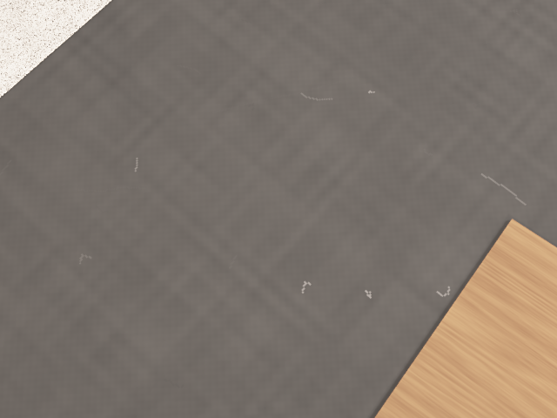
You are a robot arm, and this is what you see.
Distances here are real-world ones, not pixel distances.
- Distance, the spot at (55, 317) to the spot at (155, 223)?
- 4.3 cm
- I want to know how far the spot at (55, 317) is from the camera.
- 22.3 cm
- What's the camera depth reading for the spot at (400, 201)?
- 23.3 cm
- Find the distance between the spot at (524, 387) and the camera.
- 21.0 cm
